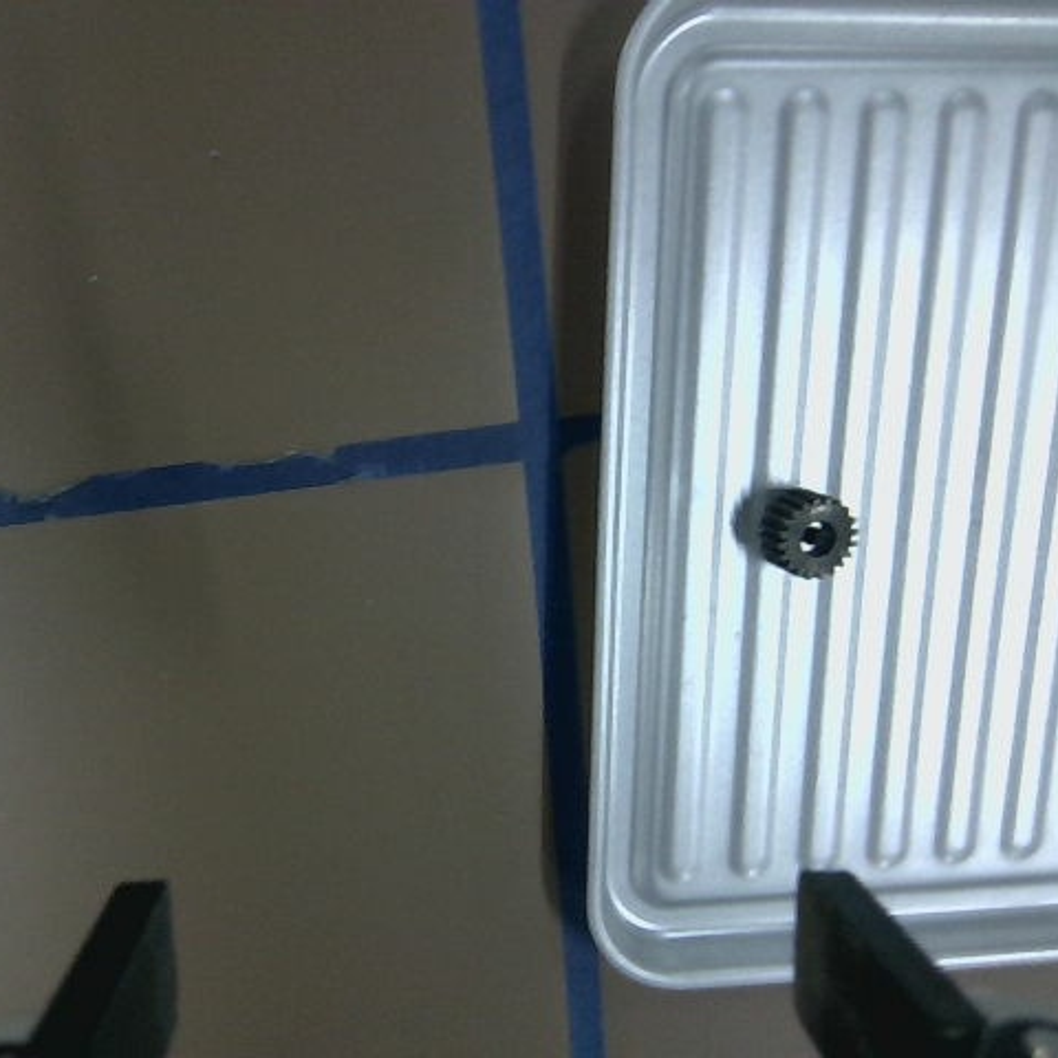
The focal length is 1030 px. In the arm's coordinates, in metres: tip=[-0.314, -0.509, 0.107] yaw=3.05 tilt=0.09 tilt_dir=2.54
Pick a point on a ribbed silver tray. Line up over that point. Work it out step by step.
Ribbed silver tray: at (854, 298)
Going straight down, the gripper lands at: (415, 685)
Gap right in the image ~ 0.110 m
Gap up in the image ~ 0.097 m
Image right, in the arm's axes = (cos(yaw), sin(yaw)) = (cos(3.05), sin(3.05)) = (-0.996, 0.091)
Image up, in the arm's axes = (-sin(yaw), cos(yaw)) = (-0.091, -0.996)
Move = gap right * image right + gap up * image up = 0.110 * (-0.996, 0.091) + 0.097 * (-0.091, -0.996) = (-0.118, -0.087) m
Goal = tip + move = (-0.314, -0.509) + (-0.118, -0.087) = (-0.432, -0.596) m
Length of the move = sqrt((-0.118)**2 + (-0.087)**2) = 0.147 m
Already lined up (within 0.02 m)? 0.147 >= 0.02, so no
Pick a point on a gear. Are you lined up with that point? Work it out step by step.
Gear: at (805, 527)
Going straight down, the gripper lands at: (415, 685)
Gap right in the image ~ 0.096 m
Gap up in the image ~ 0.042 m
Image right, in the arm's axes = (cos(yaw), sin(yaw)) = (cos(3.05), sin(3.05)) = (-0.996, 0.091)
Image up, in the arm's axes = (-sin(yaw), cos(yaw)) = (-0.091, -0.996)
Move = gap right * image right + gap up * image up = 0.096 * (-0.996, 0.091) + 0.042 * (-0.091, -0.996) = (-0.099, -0.033) m
Goal = tip + move = (-0.314, -0.509) + (-0.099, -0.033) = (-0.413, -0.542) m
Length of the move = sqrt((-0.099)**2 + (-0.033)**2) = 0.104 m
Lined up (within 0.02 m)? 0.104 >= 0.02, so no
